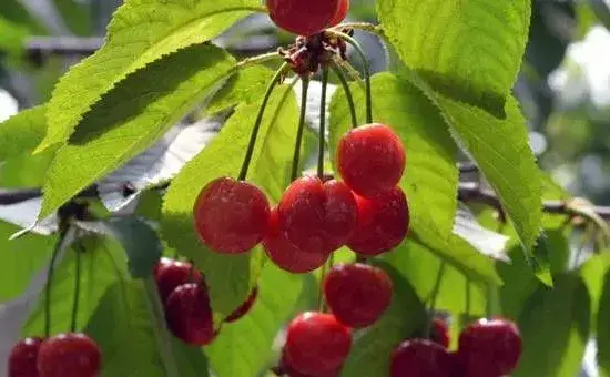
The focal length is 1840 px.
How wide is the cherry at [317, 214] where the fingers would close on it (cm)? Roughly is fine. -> ~2 centimeters
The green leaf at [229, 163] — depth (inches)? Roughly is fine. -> ~21 inches
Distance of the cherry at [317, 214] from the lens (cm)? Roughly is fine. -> ~48 centimeters
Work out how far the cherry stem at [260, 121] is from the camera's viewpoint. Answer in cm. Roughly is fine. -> ~53 centimeters
